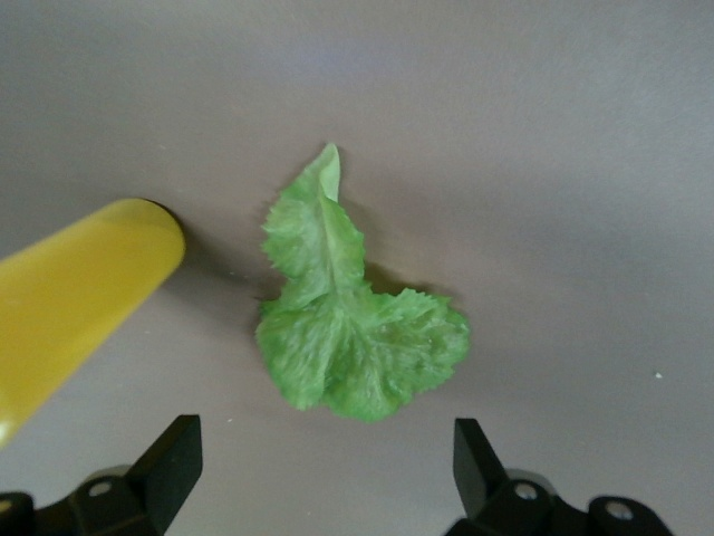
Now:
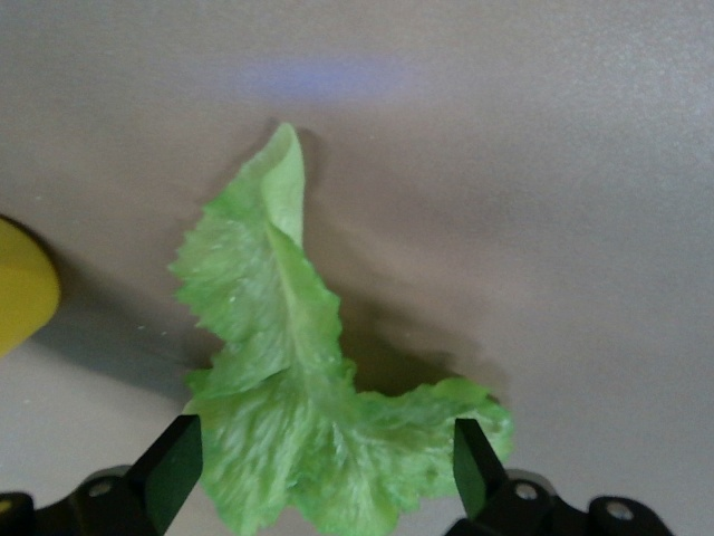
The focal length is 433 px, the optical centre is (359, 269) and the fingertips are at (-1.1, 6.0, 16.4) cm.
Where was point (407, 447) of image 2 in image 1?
[403, 345]
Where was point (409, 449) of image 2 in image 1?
[405, 347]
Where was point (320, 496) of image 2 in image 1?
[346, 387]
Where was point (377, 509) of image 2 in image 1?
[384, 394]
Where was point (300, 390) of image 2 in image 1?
[334, 309]
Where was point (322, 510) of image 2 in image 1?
[348, 395]
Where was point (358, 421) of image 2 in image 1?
[372, 326]
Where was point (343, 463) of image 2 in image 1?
[361, 361]
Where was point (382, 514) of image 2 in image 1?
[387, 398]
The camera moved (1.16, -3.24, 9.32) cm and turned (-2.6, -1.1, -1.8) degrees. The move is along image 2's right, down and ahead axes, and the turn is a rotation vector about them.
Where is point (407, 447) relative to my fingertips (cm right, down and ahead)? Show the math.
Match in image 1: (403, 345)
Lens distortion: small
Without the rotation = (403, 345) rotated by (2.6, 1.1, 1.8) degrees = (409, 326)
Parallax in y = 326 - 447 = -121 px
Pixels from centre = 326 - 269 = 57 px
Depth = (focal length * move down - pixels from centre * move ahead) / parallax = (433 * (-3.24) - 57 * 9.32) / (-121) = (-1402.92 - 531.24) / (-121) = -1934.16 / (-121) = 16.0 cm
Right of the camera = (x - centre x) * depth / focal length = (407 - 359) * 16.0 / 433 = 1.8 cm
Down from the camera = (y - centre y) * depth / focal length = (447 - 269) * 16.0 / 433 = 6.6 cm
Offset = (right, down, depth) - fingertips = (1.8, 6.6, 16.0) - (-1.1, 6.0, 16.4) = (2.9, 0.6, -0.4) cm
Would the fingertips close on that exact spot? maybe
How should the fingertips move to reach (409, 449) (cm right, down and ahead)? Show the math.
Match in image 1: (405, 347)
Lens distortion: small
Without the rotation = (405, 347) rotated by (2.6, 1.1, 1.8) degrees = (411, 329)
Parallax in y = 329 - 449 = -120 px
Pixels from centre = 329 - 269 = 60 px
Depth = (focal length * move down - pixels from centre * move ahead) / parallax = (433 * (-3.24) - 60 * 9.32) / (-120) = (-1402.92 - 559.2) / (-120) = -1962.12 / (-120) = 16.4 cm
Right of the camera = (x - centre x) * depth / focal length = (409 - 359) * 16.4 / 433 = 1.9 cm
Down from the camera = (y - centre y) * depth / focal length = (449 - 269) * 16.4 / 433 = 6.8 cm
Offset = (right, down, depth) - fingertips = (1.9, 6.8, 16.4) - (-1.1, 6.0, 16.4) = (3.0, 0.8, 0.0) cm
Would the fingertips close on that exact spot? maybe
